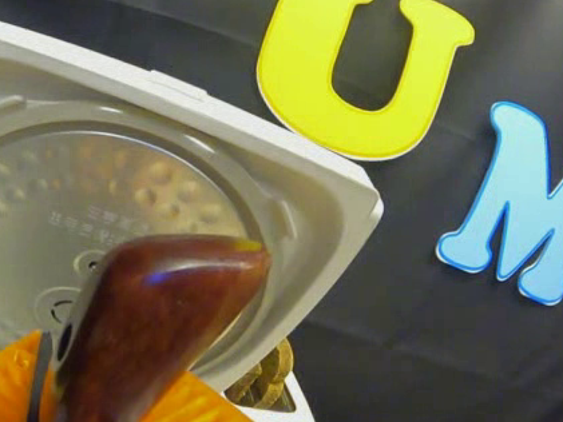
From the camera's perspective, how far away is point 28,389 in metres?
0.09

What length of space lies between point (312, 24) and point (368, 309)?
19.41 inches

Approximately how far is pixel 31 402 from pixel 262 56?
0.62 meters

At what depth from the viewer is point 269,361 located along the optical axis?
1.283 ft

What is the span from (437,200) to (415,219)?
52mm

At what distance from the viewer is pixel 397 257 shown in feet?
2.19

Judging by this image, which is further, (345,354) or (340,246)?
(345,354)

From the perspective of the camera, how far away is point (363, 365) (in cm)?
67.7

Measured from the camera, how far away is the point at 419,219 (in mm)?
667

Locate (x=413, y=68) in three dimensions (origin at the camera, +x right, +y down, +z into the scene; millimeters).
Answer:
(232, -229, 631)

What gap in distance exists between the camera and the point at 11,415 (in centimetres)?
7.8

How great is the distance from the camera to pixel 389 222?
2.167 ft

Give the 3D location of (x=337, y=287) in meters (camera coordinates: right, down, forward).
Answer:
(0.095, 0.131, 0.660)

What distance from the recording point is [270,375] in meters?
0.38

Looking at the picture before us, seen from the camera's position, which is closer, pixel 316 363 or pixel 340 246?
pixel 340 246

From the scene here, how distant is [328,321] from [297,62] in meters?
0.44

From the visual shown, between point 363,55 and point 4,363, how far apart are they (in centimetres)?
65.0

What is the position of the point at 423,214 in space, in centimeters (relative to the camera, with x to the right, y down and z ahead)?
(23.5, 1.3, 66.7)

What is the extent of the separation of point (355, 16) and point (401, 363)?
2.048 feet

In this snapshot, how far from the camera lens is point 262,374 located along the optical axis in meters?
0.38
